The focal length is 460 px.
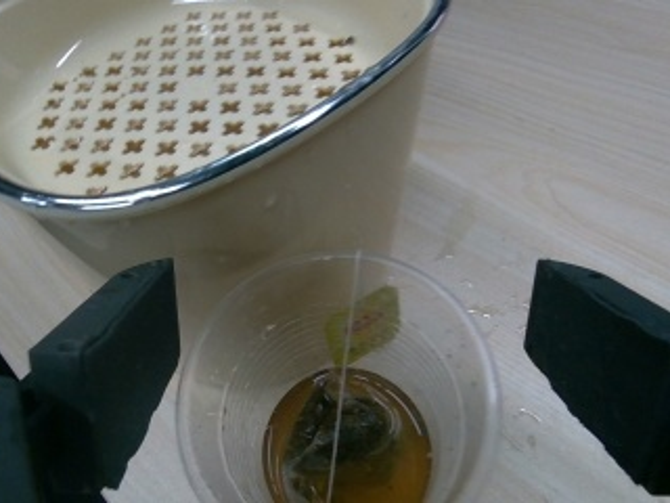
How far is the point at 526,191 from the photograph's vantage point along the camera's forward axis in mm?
260

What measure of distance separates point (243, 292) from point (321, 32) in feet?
0.347

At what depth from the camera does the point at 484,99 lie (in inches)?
12.30

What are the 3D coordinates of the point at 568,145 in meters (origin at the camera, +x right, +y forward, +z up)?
(0.140, 0.281, 0.064)

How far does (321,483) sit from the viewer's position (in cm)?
14.6

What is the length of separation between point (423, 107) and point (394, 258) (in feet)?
0.424

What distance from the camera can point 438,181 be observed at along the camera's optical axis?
0.877ft

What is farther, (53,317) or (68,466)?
(53,317)

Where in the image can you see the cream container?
(183,126)

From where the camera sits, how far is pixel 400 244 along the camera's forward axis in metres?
0.241

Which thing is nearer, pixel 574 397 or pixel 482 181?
pixel 574 397

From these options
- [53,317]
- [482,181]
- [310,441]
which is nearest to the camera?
[310,441]

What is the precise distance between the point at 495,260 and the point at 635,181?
102mm

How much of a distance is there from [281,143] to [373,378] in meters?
0.099

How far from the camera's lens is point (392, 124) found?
0.419 feet

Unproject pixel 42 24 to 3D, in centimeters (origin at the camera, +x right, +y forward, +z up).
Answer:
(-11.2, 16.7, 8.7)

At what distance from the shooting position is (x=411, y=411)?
160 millimetres

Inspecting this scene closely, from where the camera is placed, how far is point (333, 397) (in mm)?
158
